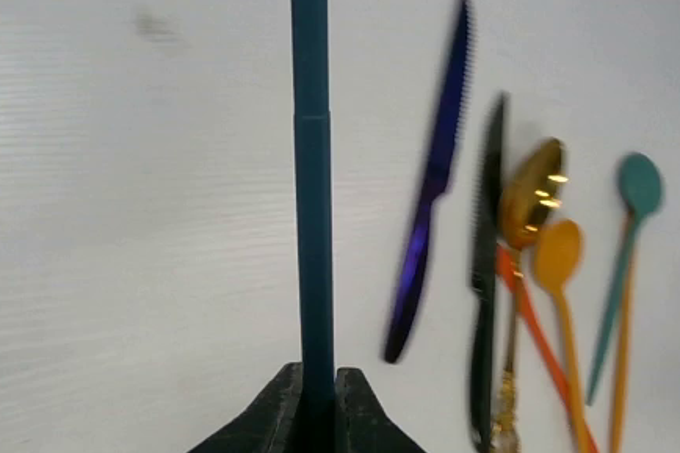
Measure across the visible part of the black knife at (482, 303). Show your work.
Actual span ≈ 19.9 cm
Opposite edges: (476, 448), (492, 111)
Span in pixels = √((492 - 476)² + (448 - 111)²) = 337 px
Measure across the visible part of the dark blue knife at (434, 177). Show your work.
Actual span ≈ 20.1 cm
Opposite edges: (396, 360), (469, 15)
Span in pixels = √((469 - 396)² + (360 - 15)²) = 353 px
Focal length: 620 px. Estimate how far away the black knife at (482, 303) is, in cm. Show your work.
Distance = focal length × actual span / span in pixels = 620 × 19.9 / 337 = 36.6 cm
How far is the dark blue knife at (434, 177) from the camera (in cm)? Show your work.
Distance = focal length × actual span / span in pixels = 620 × 20.1 / 353 = 35.3 cm
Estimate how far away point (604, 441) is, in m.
0.420
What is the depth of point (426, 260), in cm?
34.2
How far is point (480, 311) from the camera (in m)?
0.361
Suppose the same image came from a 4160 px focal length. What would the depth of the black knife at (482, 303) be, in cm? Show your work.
Distance = focal length × actual span / span in pixels = 4160 × 19.9 / 337 = 245.6 cm
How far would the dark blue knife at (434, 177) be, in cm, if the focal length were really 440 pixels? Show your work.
Distance = focal length × actual span / span in pixels = 440 × 20.1 / 353 = 25.1 cm
